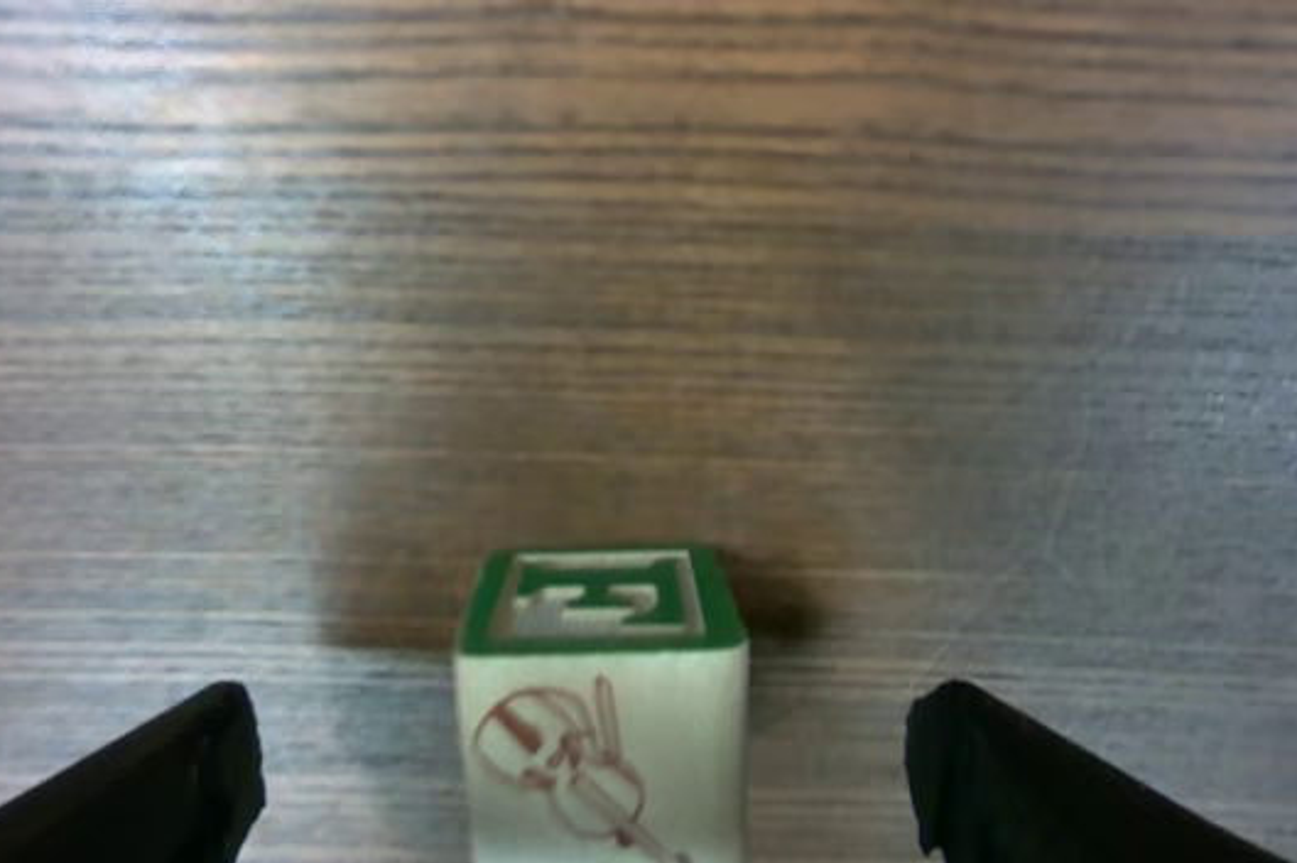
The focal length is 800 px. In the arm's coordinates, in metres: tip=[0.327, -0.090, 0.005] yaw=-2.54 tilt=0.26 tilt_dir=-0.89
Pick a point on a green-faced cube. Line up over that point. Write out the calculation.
Green-faced cube: pixel (604, 641)
Spot straight below the gripper: (591, 724)
Gap right in the image ≈ 0.001 m
Gap up in the image ≈ 0.016 m
Image right, in the arm's axes = (cos(yaw), sin(yaw)) = (cos(-2.54), sin(-2.54)) = (-0.824, -0.566)
Image up, in the arm's axes = (-sin(yaw), cos(yaw)) = (0.566, -0.824)
Move = gap right × image right + gap up × image up = 0.001 × (-0.824, -0.566) + 0.016 × (0.566, -0.824) = (0.008, -0.014) m
Goal = tip + move = (0.327, -0.090) + (0.008, -0.014) = (0.335, -0.104) m
Length of the move = √(0.008² + (-0.014)²) = 0.016 m
Lined up already (within 0.02 m)? 0.016 < 0.02, so yes
